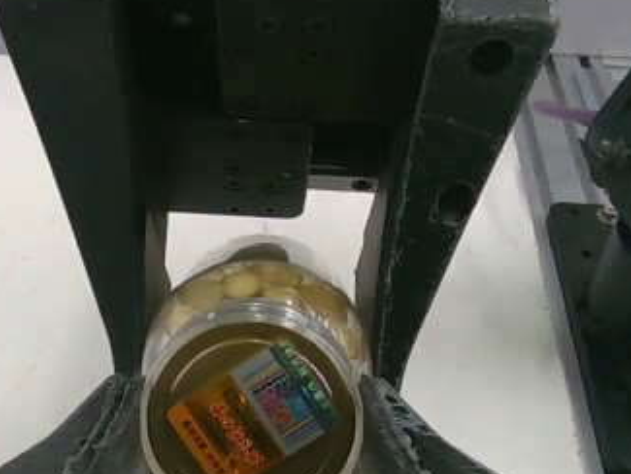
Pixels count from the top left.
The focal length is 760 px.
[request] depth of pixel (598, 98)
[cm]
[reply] 61.3 cm
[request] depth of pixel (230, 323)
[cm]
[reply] 13.1 cm
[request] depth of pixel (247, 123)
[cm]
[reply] 18.2 cm
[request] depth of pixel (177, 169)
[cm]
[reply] 19.9 cm
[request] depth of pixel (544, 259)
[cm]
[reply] 47.1 cm
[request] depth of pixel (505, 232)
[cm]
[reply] 48.5 cm
